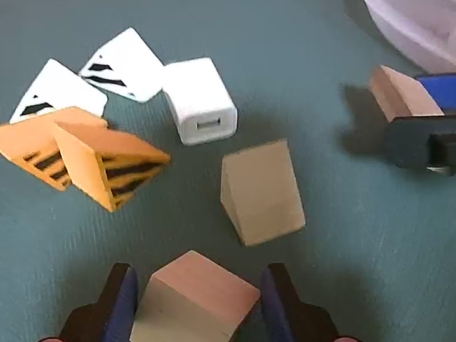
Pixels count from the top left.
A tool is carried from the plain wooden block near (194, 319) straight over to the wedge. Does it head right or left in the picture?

right

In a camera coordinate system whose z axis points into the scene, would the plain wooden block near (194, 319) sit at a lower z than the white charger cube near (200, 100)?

yes

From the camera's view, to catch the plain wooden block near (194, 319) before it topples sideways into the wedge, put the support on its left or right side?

right

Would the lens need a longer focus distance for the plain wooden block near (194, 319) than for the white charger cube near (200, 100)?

no

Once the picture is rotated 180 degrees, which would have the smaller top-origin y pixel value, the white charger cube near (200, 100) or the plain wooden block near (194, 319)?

the plain wooden block

